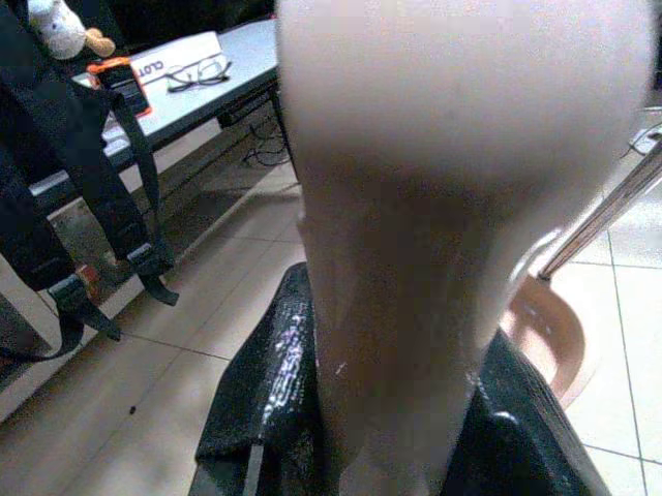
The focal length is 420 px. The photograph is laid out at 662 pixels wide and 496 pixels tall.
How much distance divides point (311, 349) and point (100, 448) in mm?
1089

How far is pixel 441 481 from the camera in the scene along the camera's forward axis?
6.4 cm

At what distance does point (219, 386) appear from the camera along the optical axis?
6.2cm

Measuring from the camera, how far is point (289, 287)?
0.234 feet

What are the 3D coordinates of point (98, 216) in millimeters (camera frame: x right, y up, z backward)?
(-232, 32, -417)

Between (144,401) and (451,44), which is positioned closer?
(451,44)

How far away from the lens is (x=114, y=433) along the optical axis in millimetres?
952

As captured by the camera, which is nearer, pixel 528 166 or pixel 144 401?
pixel 528 166

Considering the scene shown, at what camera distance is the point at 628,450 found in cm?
72.0

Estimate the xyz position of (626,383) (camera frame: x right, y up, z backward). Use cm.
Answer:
(57.1, -26.2, -80.2)

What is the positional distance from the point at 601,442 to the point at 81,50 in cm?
102.1

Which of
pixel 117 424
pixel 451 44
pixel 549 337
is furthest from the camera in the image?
pixel 117 424

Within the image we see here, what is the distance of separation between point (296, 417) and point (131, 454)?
3.363ft

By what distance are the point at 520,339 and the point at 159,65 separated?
891 millimetres

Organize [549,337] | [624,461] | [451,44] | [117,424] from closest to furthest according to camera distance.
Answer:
[451,44]
[549,337]
[624,461]
[117,424]

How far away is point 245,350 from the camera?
0.210 ft

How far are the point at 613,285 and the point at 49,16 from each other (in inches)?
45.72

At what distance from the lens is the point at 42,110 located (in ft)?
1.208

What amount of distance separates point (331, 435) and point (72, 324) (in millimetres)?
461

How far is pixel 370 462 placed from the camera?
0.061 metres

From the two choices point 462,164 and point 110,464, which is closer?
point 462,164

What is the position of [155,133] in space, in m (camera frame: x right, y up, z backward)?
(-0.232, 0.152, -0.552)

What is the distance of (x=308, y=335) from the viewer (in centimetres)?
6.3
